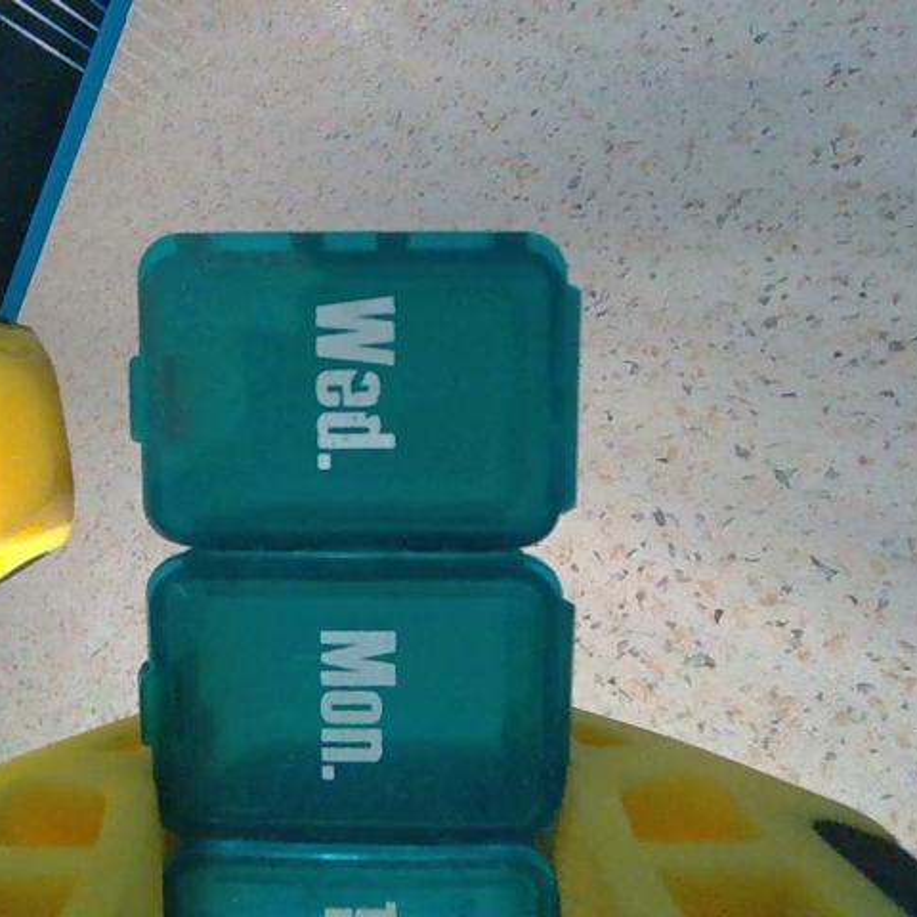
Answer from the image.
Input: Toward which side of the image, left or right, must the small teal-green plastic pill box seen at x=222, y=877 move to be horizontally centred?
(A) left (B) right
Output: (B) right
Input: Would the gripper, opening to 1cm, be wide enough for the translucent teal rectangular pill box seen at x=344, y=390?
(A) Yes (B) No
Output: (B) No
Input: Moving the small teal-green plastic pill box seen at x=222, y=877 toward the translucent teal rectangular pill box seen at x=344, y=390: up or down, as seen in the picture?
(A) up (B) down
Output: (A) up
